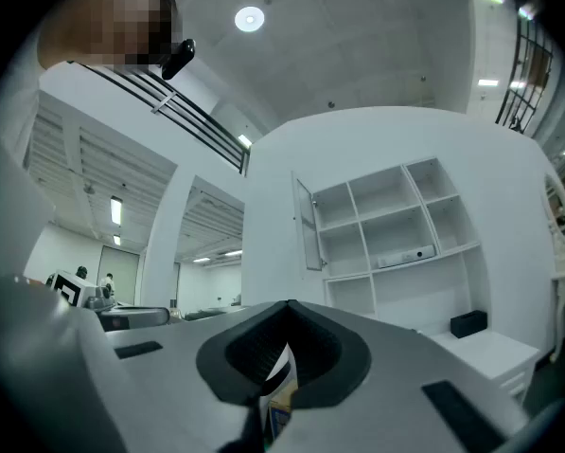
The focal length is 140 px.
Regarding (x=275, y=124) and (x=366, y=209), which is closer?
(x=366, y=209)

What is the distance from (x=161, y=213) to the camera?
1.022m

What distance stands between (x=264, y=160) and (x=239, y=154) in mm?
688

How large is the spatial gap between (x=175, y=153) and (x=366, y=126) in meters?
2.086

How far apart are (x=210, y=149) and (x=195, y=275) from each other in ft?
20.240

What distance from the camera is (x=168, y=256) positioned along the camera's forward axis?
99.6 cm

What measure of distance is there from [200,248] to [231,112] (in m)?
4.483

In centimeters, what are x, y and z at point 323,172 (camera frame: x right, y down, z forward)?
(42.2, -57.2, 141.6)

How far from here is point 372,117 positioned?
1.282m

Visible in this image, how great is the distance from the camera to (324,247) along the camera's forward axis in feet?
3.164

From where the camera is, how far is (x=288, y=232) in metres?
1.416

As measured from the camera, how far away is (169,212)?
3.568 feet

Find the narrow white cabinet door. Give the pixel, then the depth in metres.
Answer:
(309,224), 0.867 metres

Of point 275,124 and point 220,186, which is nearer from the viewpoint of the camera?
point 220,186

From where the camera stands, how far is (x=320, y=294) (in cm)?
105.7

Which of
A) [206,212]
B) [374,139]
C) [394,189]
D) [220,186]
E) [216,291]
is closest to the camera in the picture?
[394,189]

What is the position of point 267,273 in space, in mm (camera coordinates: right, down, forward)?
(-155, 473, 1399)

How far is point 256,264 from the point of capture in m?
1.508
